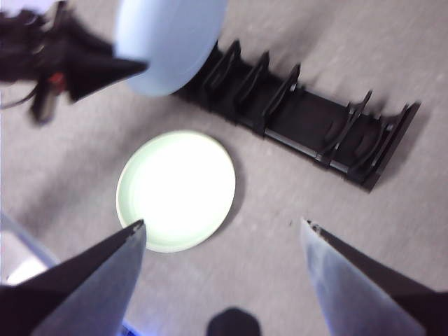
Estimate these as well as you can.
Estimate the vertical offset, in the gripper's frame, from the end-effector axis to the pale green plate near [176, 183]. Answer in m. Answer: 0.148 metres down
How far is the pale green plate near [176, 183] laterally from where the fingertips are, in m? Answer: 0.089 metres left
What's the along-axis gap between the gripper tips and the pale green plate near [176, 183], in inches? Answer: about 14.7 inches
